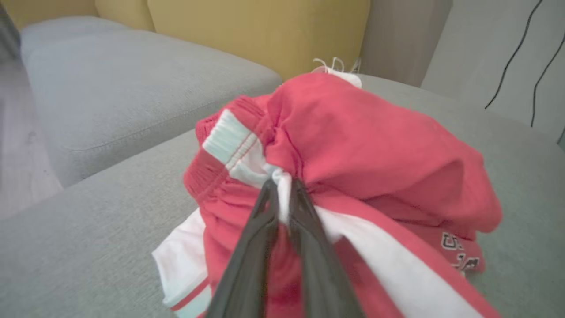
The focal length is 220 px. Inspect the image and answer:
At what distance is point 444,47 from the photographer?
2.643 feet

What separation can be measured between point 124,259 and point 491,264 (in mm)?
300

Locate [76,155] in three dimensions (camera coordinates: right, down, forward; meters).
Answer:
(-0.356, -0.023, 0.359)

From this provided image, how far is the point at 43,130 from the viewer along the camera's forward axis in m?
0.41

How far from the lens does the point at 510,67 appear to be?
704 mm

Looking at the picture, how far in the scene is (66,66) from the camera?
1.973 ft

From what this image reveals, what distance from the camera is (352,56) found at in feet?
2.45

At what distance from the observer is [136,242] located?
0.575 feet

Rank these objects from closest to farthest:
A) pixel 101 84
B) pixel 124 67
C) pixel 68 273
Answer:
pixel 68 273
pixel 101 84
pixel 124 67

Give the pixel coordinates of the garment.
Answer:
(375,145)

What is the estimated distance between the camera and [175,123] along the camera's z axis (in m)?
0.44

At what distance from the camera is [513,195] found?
234 mm

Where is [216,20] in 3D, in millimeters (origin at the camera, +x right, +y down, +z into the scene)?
(-246, -548, 779)

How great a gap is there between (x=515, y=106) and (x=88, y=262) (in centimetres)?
119.9

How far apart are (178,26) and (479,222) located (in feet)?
4.11

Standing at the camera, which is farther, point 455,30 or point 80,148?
point 455,30

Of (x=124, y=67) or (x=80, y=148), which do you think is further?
(x=124, y=67)

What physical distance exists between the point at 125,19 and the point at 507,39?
197.2 cm
